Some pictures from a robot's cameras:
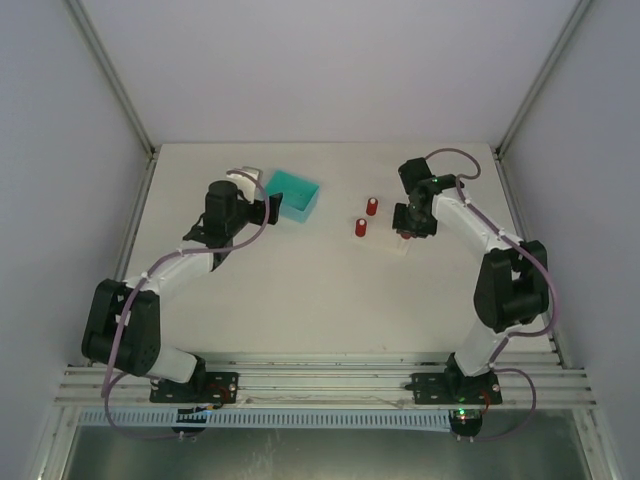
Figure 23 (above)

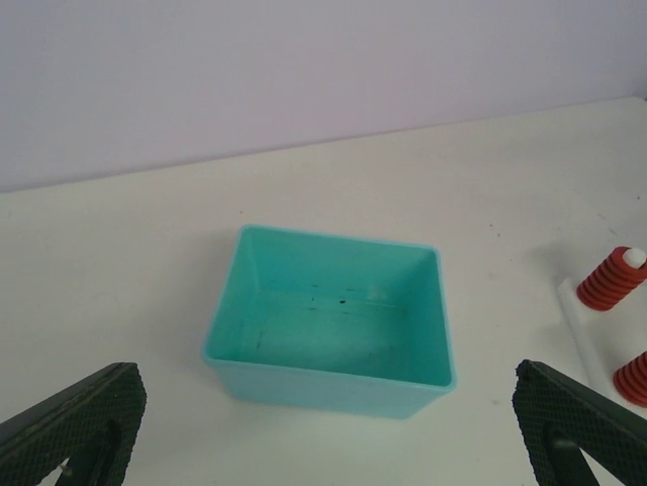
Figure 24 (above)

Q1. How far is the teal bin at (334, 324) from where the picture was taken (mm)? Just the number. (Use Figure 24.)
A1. 319

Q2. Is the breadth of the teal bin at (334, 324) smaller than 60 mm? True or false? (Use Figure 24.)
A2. False.

